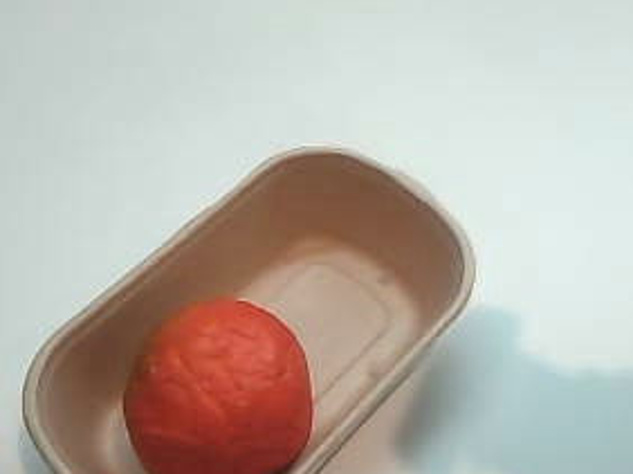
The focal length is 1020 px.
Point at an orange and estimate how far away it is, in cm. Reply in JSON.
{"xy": [216, 394], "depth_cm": 36.4}
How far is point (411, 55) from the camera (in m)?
0.556
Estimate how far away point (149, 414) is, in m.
0.372
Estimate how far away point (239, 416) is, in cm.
36.5
